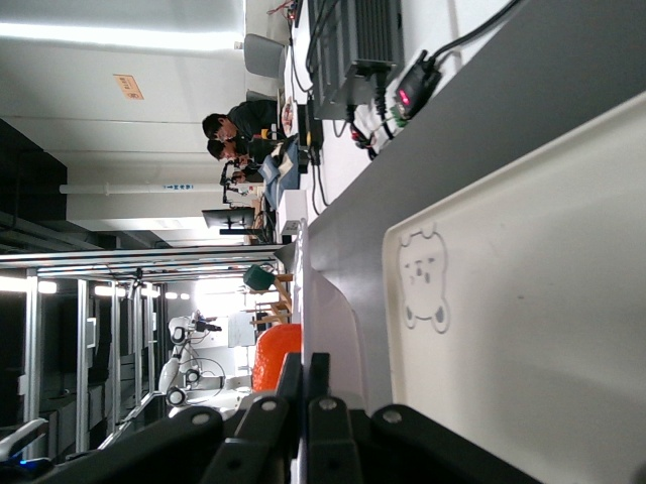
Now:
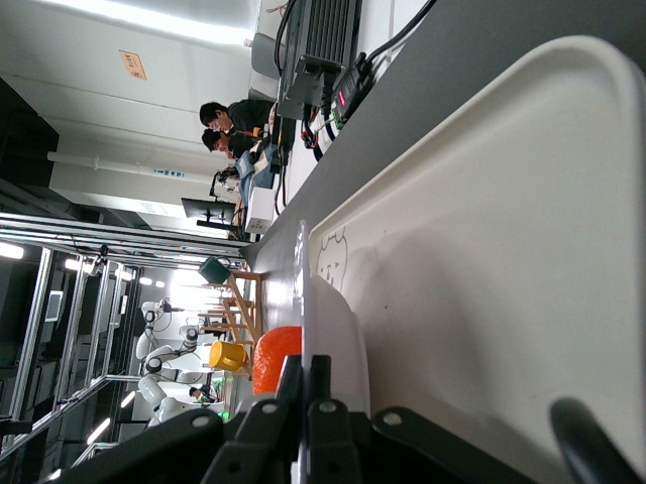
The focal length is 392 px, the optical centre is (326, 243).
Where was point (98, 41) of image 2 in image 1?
[92, 69]
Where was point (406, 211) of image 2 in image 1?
[531, 204]
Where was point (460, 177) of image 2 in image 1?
[609, 170]
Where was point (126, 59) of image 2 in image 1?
[121, 82]
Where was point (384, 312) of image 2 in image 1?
[518, 301]
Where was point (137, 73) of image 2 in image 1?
[134, 93]
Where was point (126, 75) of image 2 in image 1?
[123, 97]
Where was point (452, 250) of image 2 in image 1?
[612, 239]
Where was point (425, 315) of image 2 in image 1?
[583, 301]
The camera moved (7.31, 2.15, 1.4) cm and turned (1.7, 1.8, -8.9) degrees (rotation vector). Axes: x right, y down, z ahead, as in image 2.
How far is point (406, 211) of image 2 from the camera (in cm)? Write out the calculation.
In image 1: (531, 204)
Lens distortion: small
With the camera's turn undone = (531, 204) rotated by (-1.7, -1.8, 8.9) degrees = (518, 247)
Shift in x = 518 − 406 = 112 px
Pixels from centre = 518 − 326 = 192 px
Depth = (focal length × move right − pixels from centre × move ahead) ÷ shift = (392 × 7.31 − 192 × 1.4) ÷ 112 = (2865.52 − 268.8) ÷ 112 = 2596.72 ÷ 112 = 23.2 cm
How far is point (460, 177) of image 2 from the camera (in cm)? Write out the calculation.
In image 1: (609, 170)
Lens distortion: small
With the camera's turn undone = (609, 170) rotated by (-1.7, -1.8, 8.9) degrees = (597, 226)
Shift in x = 597 − 460 = 137 px
Pixels from centre = 597 − 326 = 271 px
Depth = (focal length × move right − pixels from centre × move ahead) ÷ shift = (392 × 7.31 − 271 × 1.4) ÷ 137 = (2865.52 − 379.4) ÷ 137 = 2486.12 ÷ 137 = 18.1 cm
